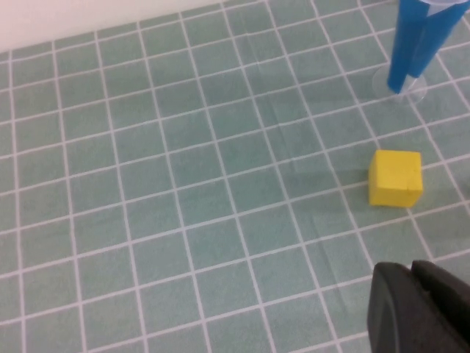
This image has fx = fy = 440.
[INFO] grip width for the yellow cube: 4.5 centimeters
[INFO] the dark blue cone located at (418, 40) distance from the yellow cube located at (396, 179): 11.6 centimeters
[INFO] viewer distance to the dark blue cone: 37.4 centimeters
